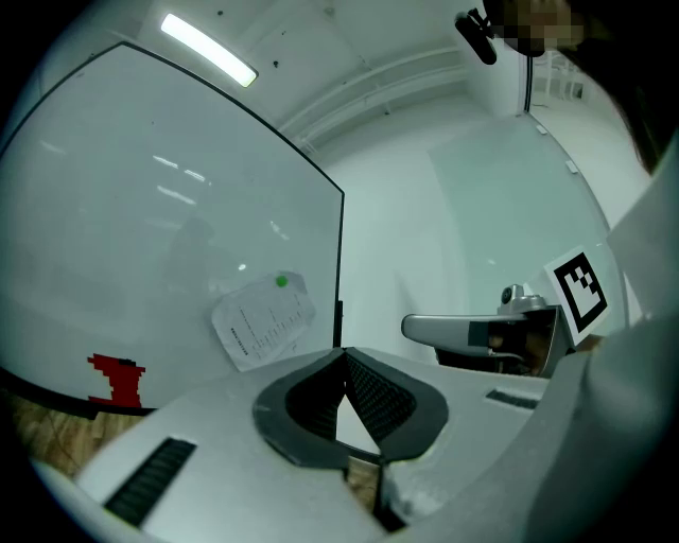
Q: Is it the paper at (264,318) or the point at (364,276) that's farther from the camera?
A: point at (364,276)
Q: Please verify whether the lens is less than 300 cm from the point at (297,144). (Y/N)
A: Y.
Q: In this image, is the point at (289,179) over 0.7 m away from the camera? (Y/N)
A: N.
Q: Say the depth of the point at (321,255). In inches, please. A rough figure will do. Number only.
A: 25
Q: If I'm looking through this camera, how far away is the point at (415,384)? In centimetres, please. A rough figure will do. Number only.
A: 6
